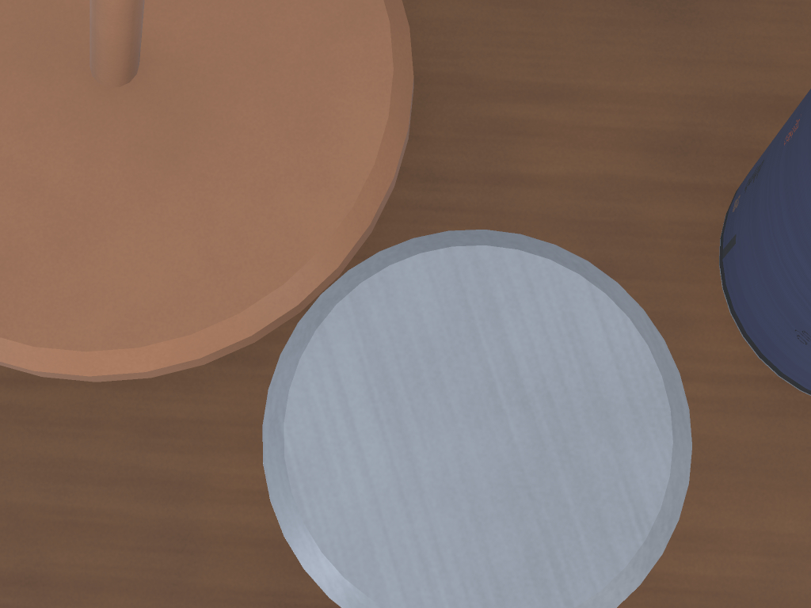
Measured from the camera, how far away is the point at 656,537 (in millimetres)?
243

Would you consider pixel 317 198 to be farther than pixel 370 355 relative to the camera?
Yes

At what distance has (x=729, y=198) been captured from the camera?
369mm

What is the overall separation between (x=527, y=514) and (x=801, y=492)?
13.4 centimetres

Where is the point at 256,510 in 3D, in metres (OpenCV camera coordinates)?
(-0.036, 0.050, 0.351)

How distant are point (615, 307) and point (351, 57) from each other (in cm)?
13.5

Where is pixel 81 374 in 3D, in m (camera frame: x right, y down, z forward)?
(-0.077, 0.017, 0.345)

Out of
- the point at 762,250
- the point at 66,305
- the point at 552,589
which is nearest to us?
the point at 552,589

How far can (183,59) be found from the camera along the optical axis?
1.176ft

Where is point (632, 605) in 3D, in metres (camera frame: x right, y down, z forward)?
(0.054, 0.072, 0.346)

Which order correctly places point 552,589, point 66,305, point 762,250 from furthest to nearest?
point 66,305 → point 762,250 → point 552,589

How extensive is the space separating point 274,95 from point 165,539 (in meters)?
0.112

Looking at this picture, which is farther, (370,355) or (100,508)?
(100,508)

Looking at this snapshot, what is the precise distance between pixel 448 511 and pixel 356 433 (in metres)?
0.020

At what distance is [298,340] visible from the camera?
25.1 cm

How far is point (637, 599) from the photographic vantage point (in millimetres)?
347

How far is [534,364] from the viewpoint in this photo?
24.8 cm

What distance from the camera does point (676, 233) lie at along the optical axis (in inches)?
14.45

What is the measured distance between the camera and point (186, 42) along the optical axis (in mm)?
359

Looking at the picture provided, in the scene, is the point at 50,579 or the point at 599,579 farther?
the point at 50,579

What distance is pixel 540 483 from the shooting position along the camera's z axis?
24.3cm

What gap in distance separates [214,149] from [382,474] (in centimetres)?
13.5
